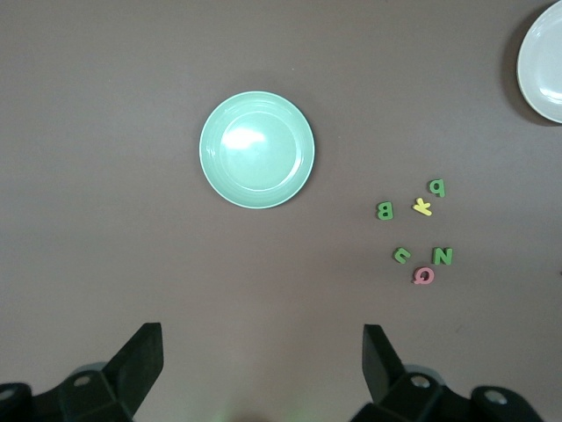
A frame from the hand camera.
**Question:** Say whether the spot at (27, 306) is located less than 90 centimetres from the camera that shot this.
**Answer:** yes

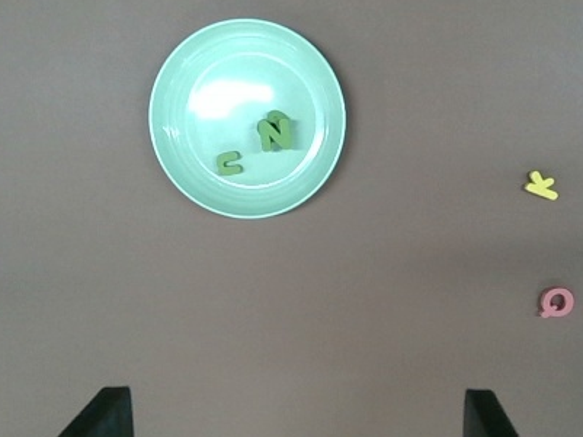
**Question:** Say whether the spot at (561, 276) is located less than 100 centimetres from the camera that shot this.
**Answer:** yes

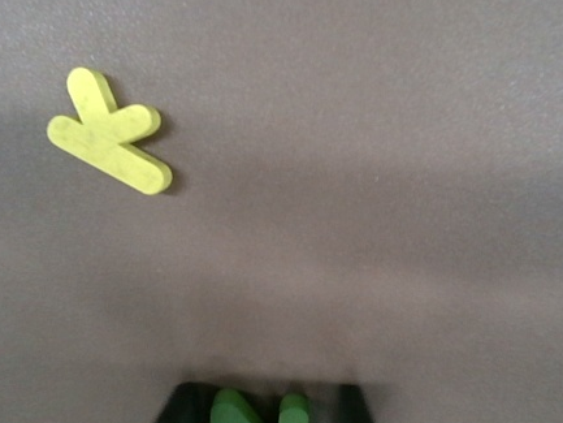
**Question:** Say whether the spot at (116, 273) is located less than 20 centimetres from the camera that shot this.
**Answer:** yes

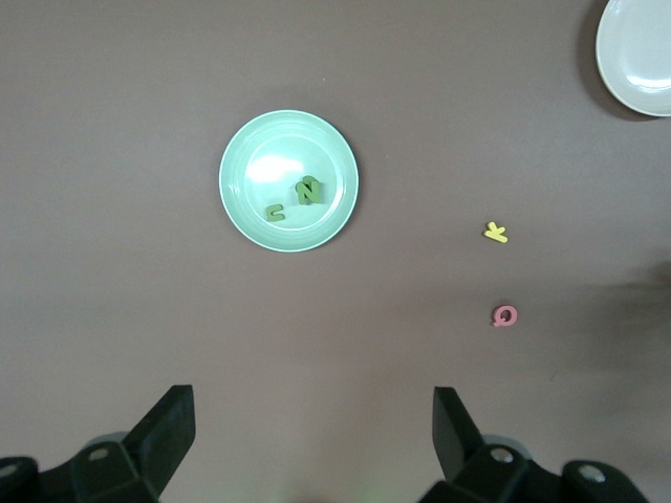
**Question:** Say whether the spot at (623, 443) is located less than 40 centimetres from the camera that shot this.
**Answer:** no

